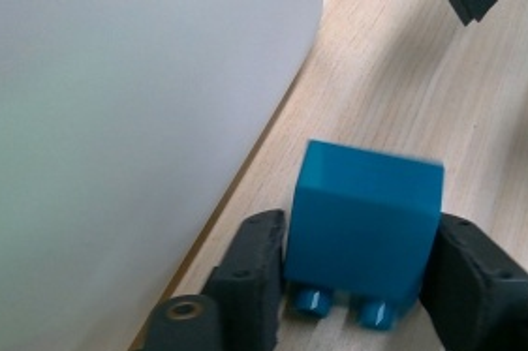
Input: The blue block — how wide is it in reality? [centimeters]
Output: Best guess: 3.0 centimetres.
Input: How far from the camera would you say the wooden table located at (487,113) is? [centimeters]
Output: The wooden table sits about 13.8 centimetres away.
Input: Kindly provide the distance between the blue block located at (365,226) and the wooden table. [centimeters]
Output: 8.2 centimetres or so.
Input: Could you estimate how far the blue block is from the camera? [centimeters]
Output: 8.3 centimetres from the camera.
